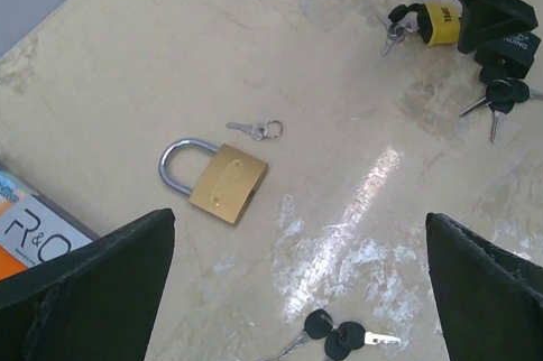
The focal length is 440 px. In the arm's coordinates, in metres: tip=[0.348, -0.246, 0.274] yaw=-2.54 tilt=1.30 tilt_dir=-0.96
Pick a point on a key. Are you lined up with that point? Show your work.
Key: pixel (319, 323)
Where the gripper would land if lowered vertically: (324, 309)
Offset right in the image ≈ -0.004 m
Offset up in the image ≈ -0.011 m
Image right, in the arm's axes = (cos(yaw), sin(yaw)) = (cos(-2.54), sin(-2.54)) = (-0.824, -0.566)
Image up, in the arm's axes = (-sin(yaw), cos(yaw)) = (0.566, -0.824)
Move = offset right × image right + offset up × image up = -0.004 × (-0.824, -0.566) + (-0.011) × (0.566, -0.824) = (-0.003, 0.011) m
Target = tip + move = (0.348, -0.246) + (-0.003, 0.011) = (0.345, -0.235) m
Length of the move = √((-0.003)² + 0.011²) = 0.011 m
Lined up (within 0.02 m)? 0.011 < 0.02, so yes
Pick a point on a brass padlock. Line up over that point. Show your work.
Brass padlock: pixel (223, 191)
Where the gripper would land if lowered vertically: (324, 309)
Offset right in the image ≈ -0.092 m
Offset up in the image ≈ 0.103 m
Image right, in the arm's axes = (cos(yaw), sin(yaw)) = (cos(-2.54), sin(-2.54)) = (-0.824, -0.566)
Image up, in the arm's axes = (-sin(yaw), cos(yaw)) = (0.566, -0.824)
Move = offset right × image right + offset up × image up = -0.092 × (-0.824, -0.566) + 0.103 × (0.566, -0.824) = (0.134, -0.033) m
Target = tip + move = (0.348, -0.246) + (0.134, -0.033) = (0.482, -0.279) m
Length of the move = √(0.134² + (-0.033)²) = 0.138 m
Lined up before moving (within 0.02 m)? 0.138 ≥ 0.02, so no
